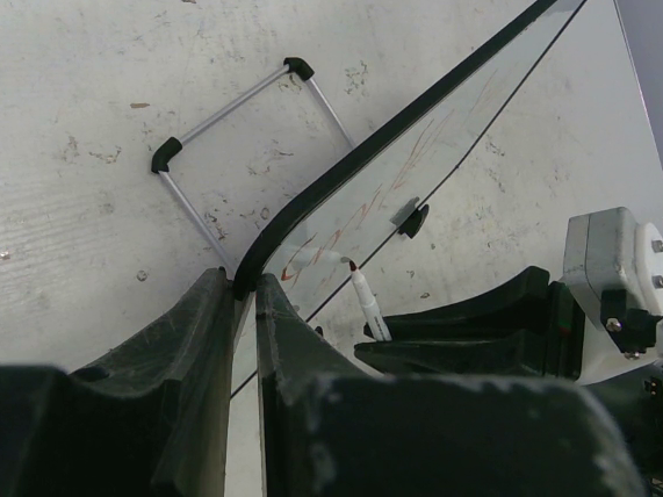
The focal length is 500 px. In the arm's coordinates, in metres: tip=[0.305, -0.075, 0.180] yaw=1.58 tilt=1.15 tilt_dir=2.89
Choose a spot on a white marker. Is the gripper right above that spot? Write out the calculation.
White marker: at (366, 299)
Where the gripper would land: (105, 301)
Offset right in the image ≈ 0.150 m
Offset up in the image ≈ 0.005 m
Image right, in the arm's axes = (cos(yaw), sin(yaw)) = (cos(1.58), sin(1.58)) = (-0.009, 1.000)
Image up, in the arm's axes = (-sin(yaw), cos(yaw)) = (-1.000, -0.009)
Move = offset right × image right + offset up × image up = 0.150 × (-0.009, 1.000) + 0.005 × (-1.000, -0.009) = (-0.006, 0.150) m
New position = tip + move = (0.305, -0.075) + (-0.006, 0.150) = (0.299, 0.075) m
Distance to move = √((-0.006)² + 0.150²) = 0.150 m
Lined up (within 0.02 m)? 0.150 ≥ 0.02, so no
